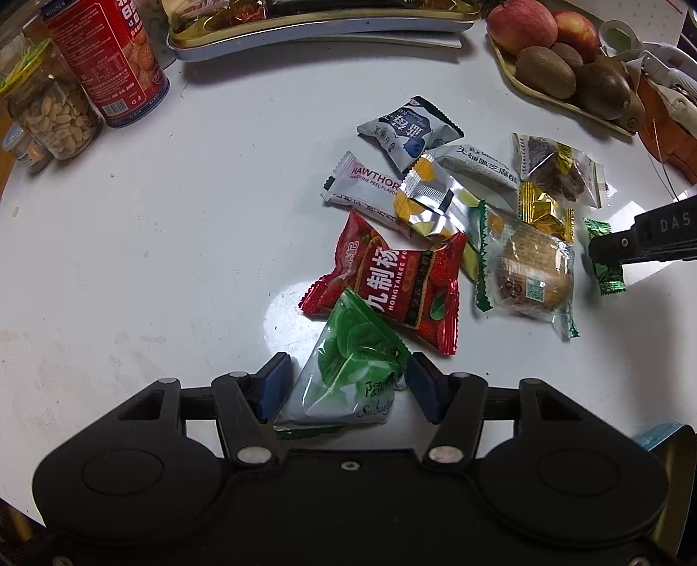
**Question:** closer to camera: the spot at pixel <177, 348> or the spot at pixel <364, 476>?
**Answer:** the spot at pixel <364, 476>

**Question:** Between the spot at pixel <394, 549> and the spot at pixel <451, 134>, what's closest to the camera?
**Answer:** the spot at pixel <394, 549>

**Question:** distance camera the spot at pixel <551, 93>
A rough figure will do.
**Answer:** around 23 cm

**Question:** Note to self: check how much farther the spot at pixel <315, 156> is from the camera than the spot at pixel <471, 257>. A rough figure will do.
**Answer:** around 3 cm

